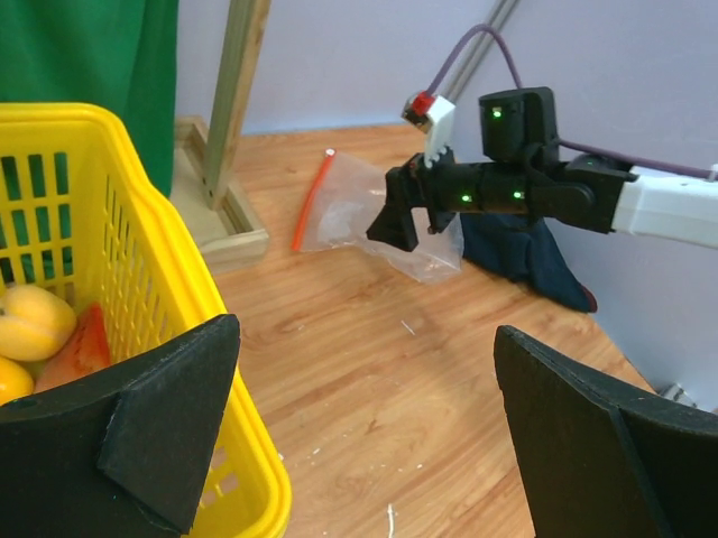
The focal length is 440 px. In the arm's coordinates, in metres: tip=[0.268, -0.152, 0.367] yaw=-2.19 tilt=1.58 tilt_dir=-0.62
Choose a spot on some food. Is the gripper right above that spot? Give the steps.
Food: pixel (34, 319)
Where the gripper would land: (228, 523)
Gap right in the picture ≈ -0.198 m
Gap up in the picture ≈ 0.116 m
Picture right, in the arm's axes = (cos(yaw), sin(yaw)) = (cos(-2.19), sin(-2.19)) = (-0.580, -0.814)
Picture up, in the arm's axes = (-sin(yaw), cos(yaw)) = (0.814, -0.580)
Move = gap right × picture right + gap up × picture up = -0.198 × (-0.580, -0.814) + 0.116 × (0.814, -0.580) = (0.209, 0.094) m
Target = tip + move = (0.268, -0.152) + (0.209, 0.094) = (0.477, -0.058) m
Distance to move = √(0.209² + 0.094²) = 0.229 m
Lined up (within 0.02 m)? 0.229 ≥ 0.02, so no
